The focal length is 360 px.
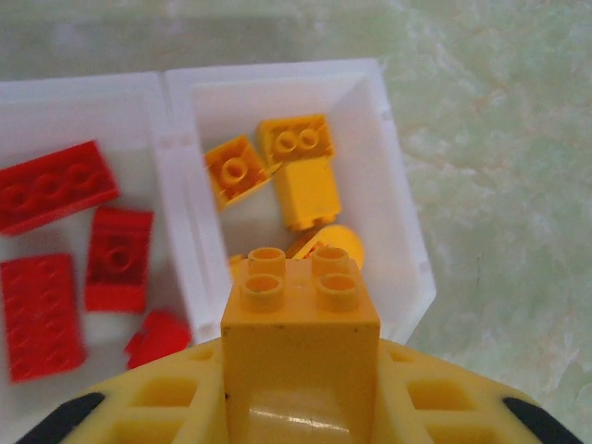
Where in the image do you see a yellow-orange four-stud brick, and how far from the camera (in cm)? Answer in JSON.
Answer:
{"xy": [301, 310], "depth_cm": 7.4}

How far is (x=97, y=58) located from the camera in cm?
23.8

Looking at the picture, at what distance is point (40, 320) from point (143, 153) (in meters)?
0.112

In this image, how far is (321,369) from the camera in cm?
7.3

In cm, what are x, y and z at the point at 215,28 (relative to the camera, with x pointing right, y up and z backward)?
(-5.9, 14.2, -26.5)

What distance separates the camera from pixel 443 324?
29.5 centimetres

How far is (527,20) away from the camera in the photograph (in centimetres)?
36.8

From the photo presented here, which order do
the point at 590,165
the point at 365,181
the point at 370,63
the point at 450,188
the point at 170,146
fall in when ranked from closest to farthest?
the point at 170,146
the point at 370,63
the point at 365,181
the point at 450,188
the point at 590,165

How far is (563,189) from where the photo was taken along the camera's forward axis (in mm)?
355

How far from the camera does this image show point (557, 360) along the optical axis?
1.071 ft

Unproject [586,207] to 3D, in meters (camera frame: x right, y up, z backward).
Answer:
(0.293, 0.014, -0.362)

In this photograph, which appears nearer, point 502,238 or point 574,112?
point 502,238

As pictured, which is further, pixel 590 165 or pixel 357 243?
pixel 590 165

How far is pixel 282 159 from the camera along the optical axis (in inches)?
9.65

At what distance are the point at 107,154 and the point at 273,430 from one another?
0.683ft

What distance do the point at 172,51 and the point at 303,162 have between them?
0.124 m

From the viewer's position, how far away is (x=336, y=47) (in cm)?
29.5

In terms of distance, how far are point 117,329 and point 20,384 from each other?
0.179 feet
